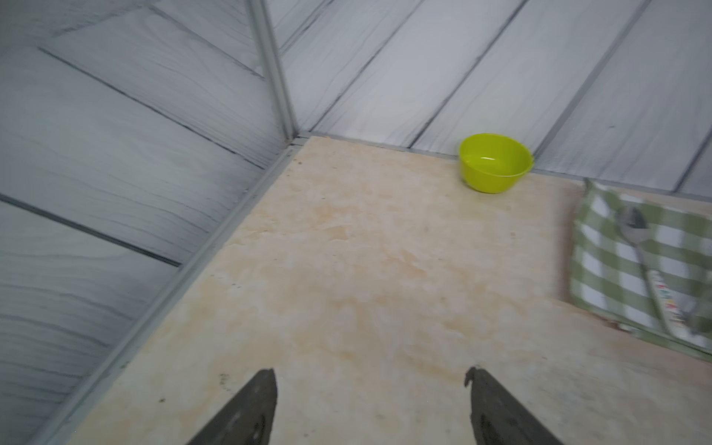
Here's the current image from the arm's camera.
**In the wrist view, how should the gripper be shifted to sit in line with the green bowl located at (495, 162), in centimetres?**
You'd go 22.8 cm right and 0.0 cm up.

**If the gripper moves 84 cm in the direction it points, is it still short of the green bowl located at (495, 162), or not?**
no

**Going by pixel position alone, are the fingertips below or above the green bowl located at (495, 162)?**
The fingertips appear below the green bowl located at (495, 162) in the 2D image.

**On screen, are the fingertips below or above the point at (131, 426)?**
The fingertips appear above the point at (131, 426) in the image.

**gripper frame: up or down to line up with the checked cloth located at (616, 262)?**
Shift down.

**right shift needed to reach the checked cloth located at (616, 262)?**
yes

